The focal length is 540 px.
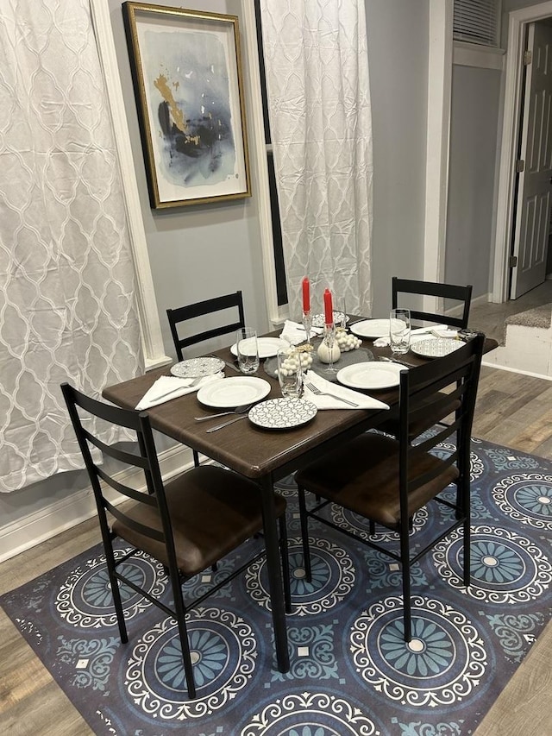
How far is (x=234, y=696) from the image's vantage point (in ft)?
5.30

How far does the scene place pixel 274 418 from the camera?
1.59 m

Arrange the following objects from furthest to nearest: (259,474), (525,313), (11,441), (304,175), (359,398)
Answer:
(525,313) → (304,175) → (11,441) → (359,398) → (259,474)

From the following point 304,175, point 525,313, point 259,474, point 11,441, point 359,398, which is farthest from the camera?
point 525,313

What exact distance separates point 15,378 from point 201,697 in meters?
1.34

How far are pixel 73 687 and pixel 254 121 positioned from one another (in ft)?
8.39

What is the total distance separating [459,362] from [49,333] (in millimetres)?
1565

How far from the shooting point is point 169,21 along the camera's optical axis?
7.68 ft

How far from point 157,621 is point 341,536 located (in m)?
0.80

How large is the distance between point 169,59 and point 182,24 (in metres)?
0.17

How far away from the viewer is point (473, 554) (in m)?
2.11

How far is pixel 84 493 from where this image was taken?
2.51 m

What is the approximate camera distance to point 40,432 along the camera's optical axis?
7.37ft

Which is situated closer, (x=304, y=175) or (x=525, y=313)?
(x=304, y=175)

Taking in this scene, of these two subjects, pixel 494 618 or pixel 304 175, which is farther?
pixel 304 175

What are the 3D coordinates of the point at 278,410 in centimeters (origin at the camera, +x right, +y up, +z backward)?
(1, -13, -163)

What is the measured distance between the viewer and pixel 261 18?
258cm

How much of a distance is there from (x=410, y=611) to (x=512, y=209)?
13.0ft

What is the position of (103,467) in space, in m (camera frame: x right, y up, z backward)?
(-0.83, -0.47, -2.59)

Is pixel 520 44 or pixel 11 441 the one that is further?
pixel 520 44

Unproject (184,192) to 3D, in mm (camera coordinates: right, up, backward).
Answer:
(-434, 827, -2561)

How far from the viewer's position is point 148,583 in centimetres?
210

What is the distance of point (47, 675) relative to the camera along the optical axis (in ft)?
5.74
